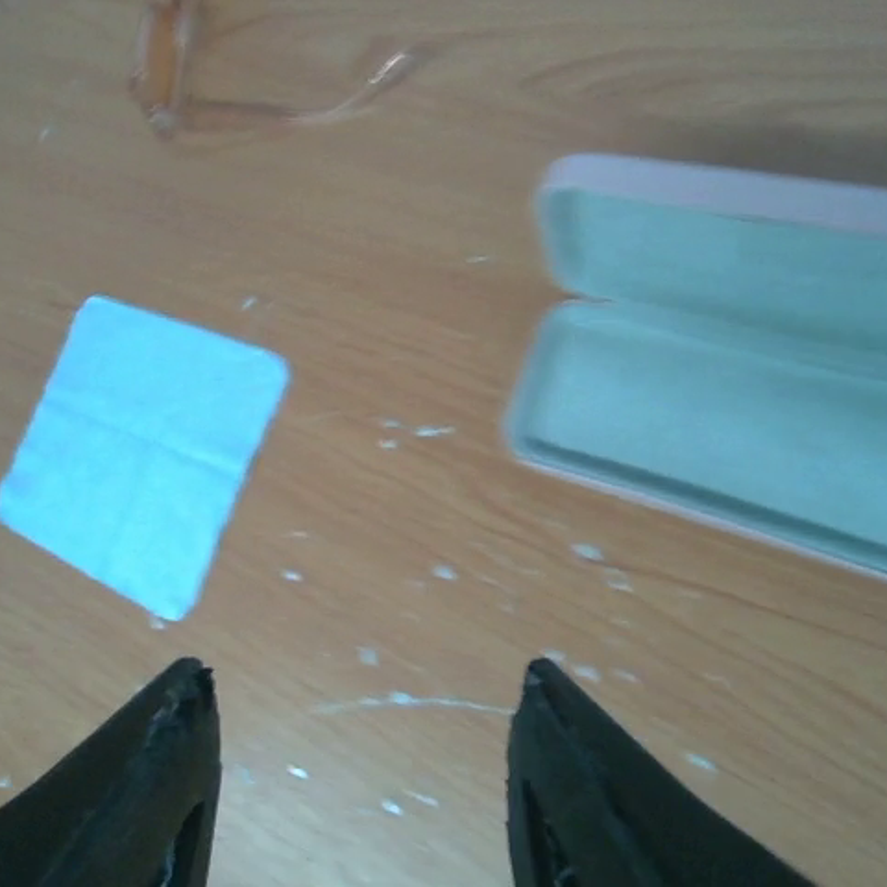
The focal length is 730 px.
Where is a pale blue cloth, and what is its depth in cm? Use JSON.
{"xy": [157, 407], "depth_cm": 36.4}
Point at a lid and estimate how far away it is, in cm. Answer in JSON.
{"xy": [826, 263], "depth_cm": 20.4}
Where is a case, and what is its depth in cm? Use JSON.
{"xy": [736, 374], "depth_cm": 26.6}
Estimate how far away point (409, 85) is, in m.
0.35
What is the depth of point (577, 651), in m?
0.27
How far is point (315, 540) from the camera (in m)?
0.32
